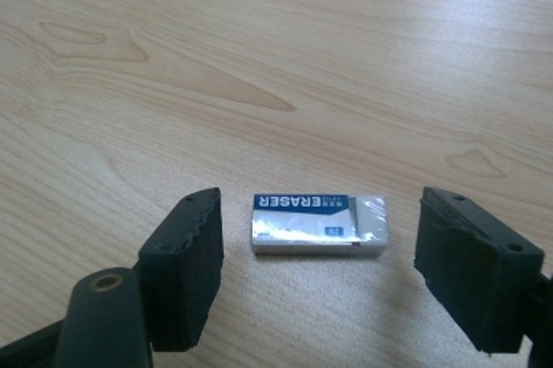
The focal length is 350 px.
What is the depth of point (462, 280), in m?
0.073
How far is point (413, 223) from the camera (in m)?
0.122
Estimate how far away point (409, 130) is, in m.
0.139
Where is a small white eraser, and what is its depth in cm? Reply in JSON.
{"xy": [320, 224], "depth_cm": 10.7}
